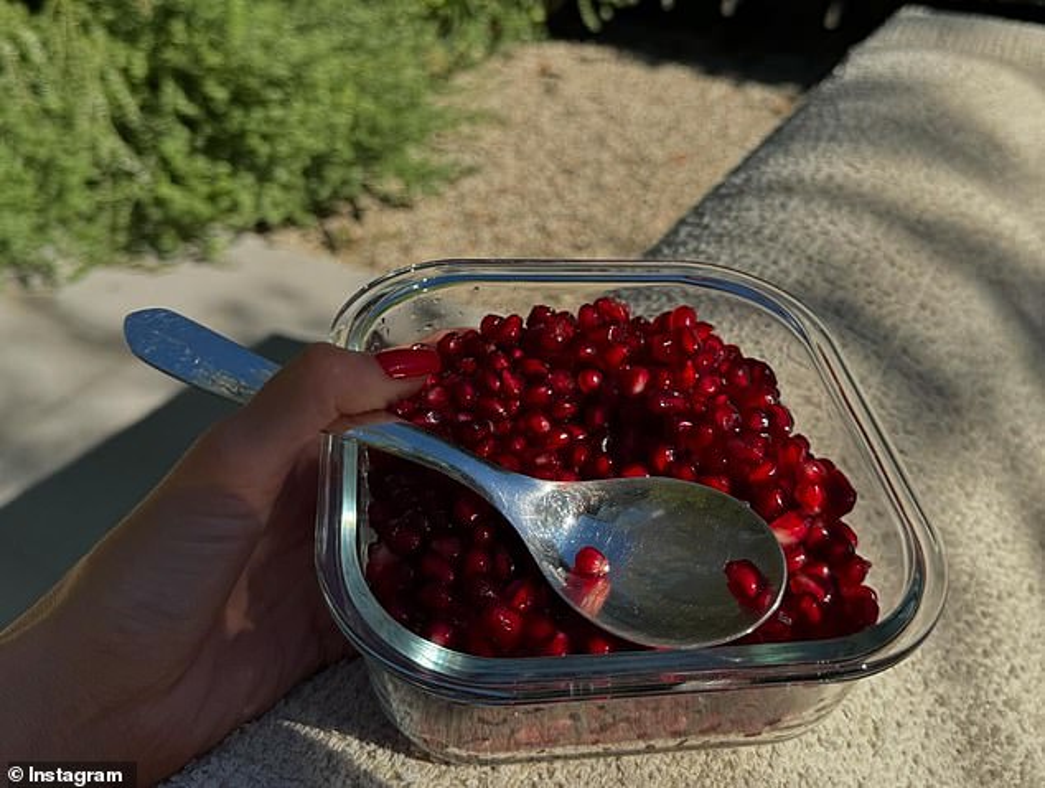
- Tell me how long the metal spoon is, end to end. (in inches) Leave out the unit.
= 6.9
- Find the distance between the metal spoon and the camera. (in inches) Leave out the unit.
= 17.5
